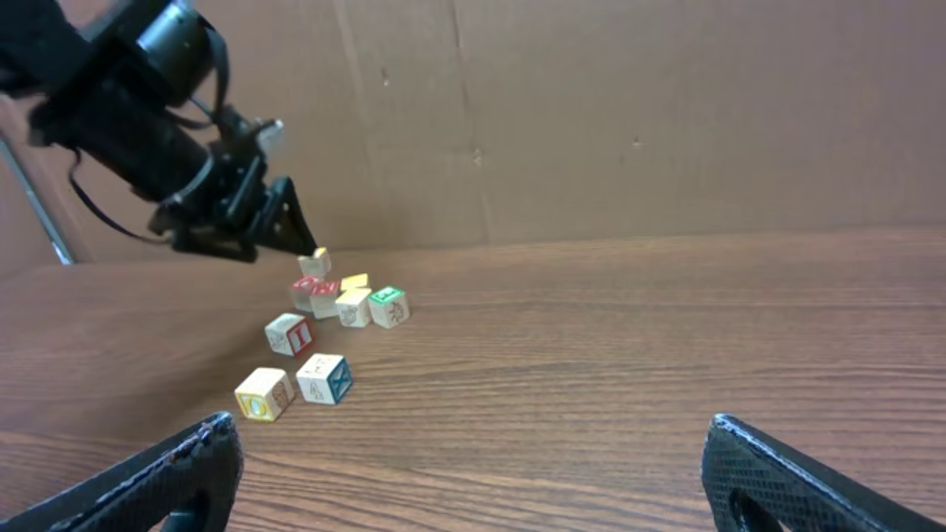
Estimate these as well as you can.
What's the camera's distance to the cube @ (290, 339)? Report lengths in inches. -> about 18.5 inches
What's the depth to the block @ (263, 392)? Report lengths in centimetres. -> about 38.6 centimetres
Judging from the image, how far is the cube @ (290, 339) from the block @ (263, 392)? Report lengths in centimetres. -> about 9.1 centimetres
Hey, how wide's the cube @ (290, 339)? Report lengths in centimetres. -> about 4.2 centimetres
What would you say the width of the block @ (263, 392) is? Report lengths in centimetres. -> about 4.8 centimetres
